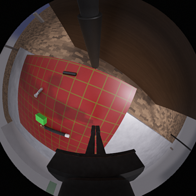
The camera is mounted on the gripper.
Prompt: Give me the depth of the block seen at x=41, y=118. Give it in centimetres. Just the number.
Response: 14.4

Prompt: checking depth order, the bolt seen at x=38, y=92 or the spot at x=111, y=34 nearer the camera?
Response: bolt seen at x=38, y=92

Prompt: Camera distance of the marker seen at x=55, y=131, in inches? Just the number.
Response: 6.4

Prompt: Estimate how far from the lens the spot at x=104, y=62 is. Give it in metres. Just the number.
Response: 0.730

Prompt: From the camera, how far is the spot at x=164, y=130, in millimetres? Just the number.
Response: 931

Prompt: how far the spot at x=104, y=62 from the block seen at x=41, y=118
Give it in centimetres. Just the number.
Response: 80.3

